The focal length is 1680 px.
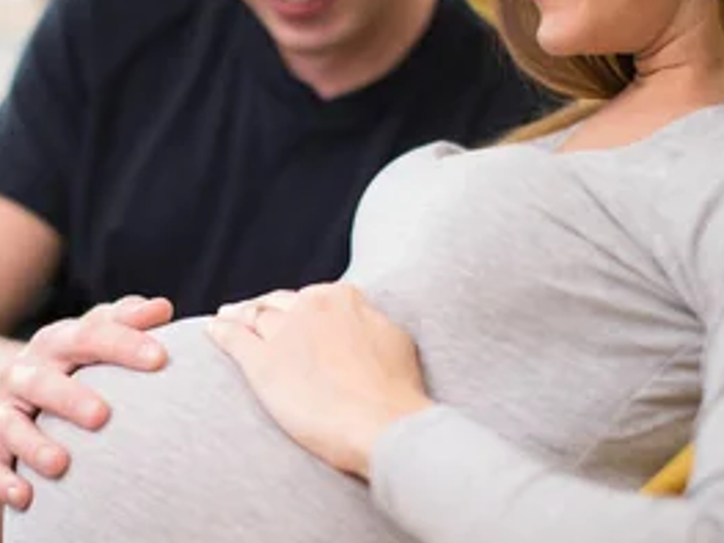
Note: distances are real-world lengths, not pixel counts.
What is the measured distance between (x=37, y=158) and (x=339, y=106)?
0.31 metres

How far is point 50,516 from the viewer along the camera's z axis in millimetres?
1026

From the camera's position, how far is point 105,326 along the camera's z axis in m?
1.08

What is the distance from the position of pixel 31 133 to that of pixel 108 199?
11 centimetres

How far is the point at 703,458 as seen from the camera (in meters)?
0.85

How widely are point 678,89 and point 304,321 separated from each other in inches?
11.2

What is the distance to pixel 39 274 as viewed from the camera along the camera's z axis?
1.61 metres

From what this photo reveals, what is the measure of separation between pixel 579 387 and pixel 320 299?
159 millimetres

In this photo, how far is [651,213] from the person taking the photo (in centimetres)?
97

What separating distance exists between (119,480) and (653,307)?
329 mm

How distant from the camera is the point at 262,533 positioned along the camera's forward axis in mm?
962

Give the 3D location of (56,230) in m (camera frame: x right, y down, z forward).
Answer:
(-0.30, -0.04, 1.61)

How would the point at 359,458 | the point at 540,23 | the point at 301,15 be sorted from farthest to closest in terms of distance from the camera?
the point at 301,15 > the point at 540,23 > the point at 359,458

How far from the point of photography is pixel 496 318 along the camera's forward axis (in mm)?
990

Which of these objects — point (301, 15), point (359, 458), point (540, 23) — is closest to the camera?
point (359, 458)

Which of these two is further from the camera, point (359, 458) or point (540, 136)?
point (540, 136)

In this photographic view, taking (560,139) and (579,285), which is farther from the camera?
(560,139)

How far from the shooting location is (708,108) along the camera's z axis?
1.04 meters

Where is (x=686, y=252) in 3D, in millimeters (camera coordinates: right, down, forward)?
(177, -11, 938)

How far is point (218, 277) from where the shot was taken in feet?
4.91

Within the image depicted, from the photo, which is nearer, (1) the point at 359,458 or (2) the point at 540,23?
(1) the point at 359,458

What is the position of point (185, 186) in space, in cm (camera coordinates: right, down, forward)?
(-16, -8, 153)
